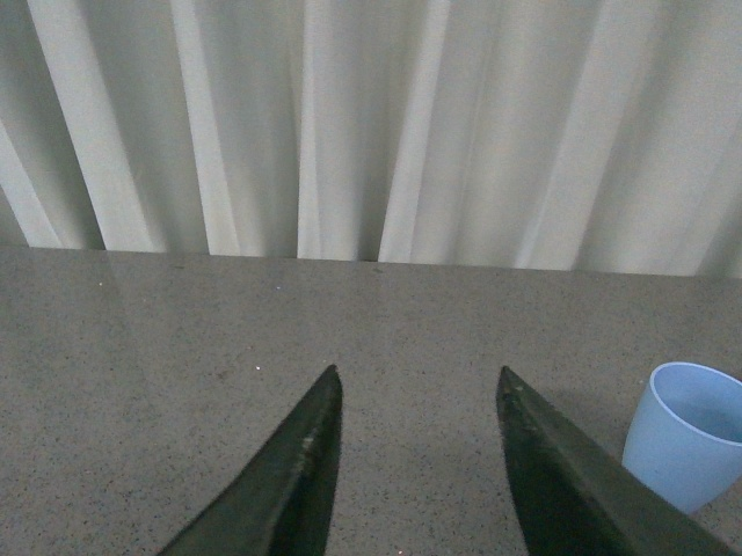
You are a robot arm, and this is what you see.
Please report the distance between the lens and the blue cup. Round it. It's roughly 30 centimeters from the lens.
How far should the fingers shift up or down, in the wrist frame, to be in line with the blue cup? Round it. Moving 17 centimeters down aligns it.
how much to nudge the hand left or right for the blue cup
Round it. Approximately 20 centimeters right.
